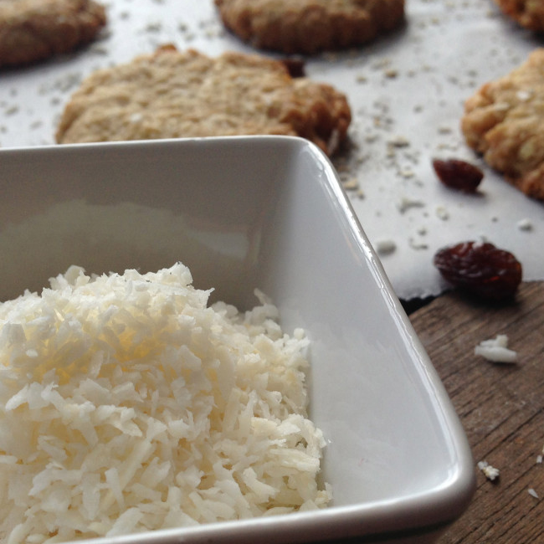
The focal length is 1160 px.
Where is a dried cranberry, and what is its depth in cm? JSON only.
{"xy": [480, 269], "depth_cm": 21.5}
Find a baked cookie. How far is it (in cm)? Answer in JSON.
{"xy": [202, 100], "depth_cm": 25.3}
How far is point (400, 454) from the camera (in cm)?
15.3
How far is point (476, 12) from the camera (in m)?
0.315
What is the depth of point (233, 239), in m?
0.189
